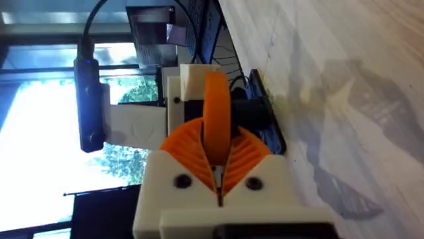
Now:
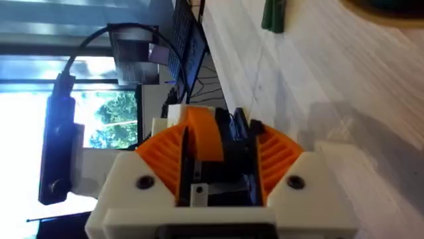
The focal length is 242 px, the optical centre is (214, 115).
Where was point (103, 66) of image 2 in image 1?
[124, 53]
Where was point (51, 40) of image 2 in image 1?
[74, 28]
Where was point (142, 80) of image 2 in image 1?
[161, 63]
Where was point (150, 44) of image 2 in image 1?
[168, 25]
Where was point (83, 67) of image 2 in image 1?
[106, 54]
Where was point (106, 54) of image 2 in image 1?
[127, 40]
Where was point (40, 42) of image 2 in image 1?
[65, 31]
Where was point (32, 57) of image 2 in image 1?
[58, 46]
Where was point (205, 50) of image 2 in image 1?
[220, 23]
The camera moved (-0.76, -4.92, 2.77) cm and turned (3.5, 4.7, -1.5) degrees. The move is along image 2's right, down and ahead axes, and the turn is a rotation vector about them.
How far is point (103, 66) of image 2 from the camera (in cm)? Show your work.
Same point in image 1: (124, 53)
Lens distortion: small
With the camera's turn undone = (124, 53) rotated by (-3.5, -4.7, 1.5) degrees = (104, 64)
Parallax in y = 64 − 66 = -2 px, too small to triangulate
Estimated depth ≈ 334.3 cm
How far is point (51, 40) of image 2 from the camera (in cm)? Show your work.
Same point in image 1: (74, 28)
Lens distortion: small
With the camera's turn undone = (74, 28) rotated by (-3.5, -4.7, 1.5) degrees = (52, 36)
Parallax in y = 36 − 40 = -4 px, too small to triangulate
Estimated depth ≈ 305.2 cm
